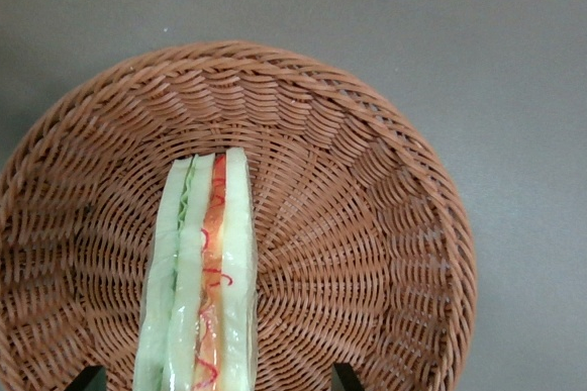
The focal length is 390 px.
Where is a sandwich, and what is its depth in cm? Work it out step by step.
Position in the image: (199, 304)
Endpoints: (143, 293), (256, 305)
Span in the image = sqrt((256 - 143)^2 + (305 - 293)^2) = 114 px
Physical span ≈ 5.4 cm
Distance = focal length * physical span / span in the image = 390 * 5.4 / 114 = 18.5 cm
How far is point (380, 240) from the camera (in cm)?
26.2
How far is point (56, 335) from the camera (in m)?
0.259
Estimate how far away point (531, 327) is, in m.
0.287
